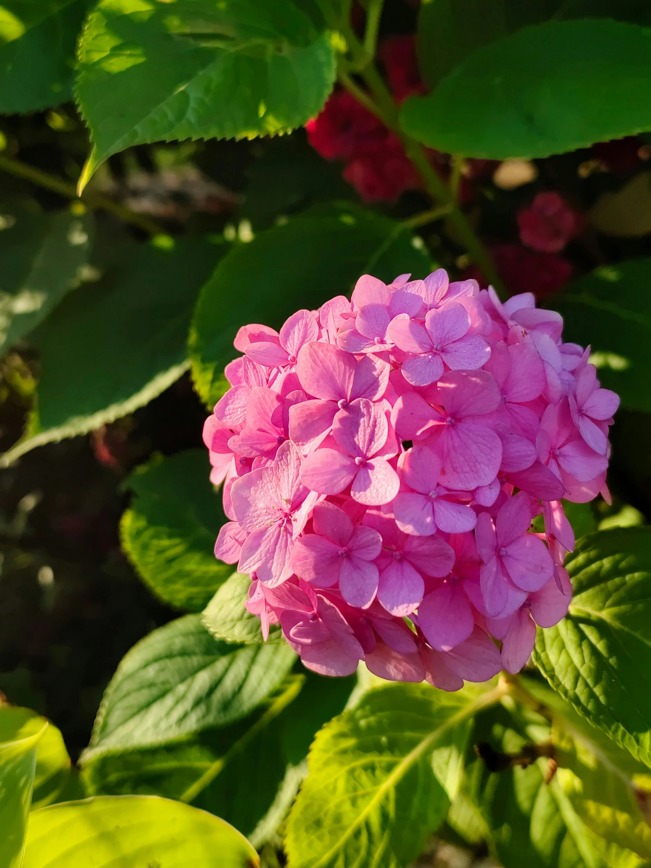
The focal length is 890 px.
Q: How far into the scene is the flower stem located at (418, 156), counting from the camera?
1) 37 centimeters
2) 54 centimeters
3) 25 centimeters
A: 1
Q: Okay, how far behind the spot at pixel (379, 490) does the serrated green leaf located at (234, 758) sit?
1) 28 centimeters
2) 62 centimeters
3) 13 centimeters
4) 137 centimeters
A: 3
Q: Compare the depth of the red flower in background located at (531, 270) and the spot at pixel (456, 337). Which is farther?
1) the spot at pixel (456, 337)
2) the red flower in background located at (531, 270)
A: 2
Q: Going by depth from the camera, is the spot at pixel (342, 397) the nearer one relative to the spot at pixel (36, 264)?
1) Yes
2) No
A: 1
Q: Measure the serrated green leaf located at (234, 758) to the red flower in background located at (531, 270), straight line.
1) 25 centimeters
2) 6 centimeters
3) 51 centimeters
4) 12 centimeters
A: 1
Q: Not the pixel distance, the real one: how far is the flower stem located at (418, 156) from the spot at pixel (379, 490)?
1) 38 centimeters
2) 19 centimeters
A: 2
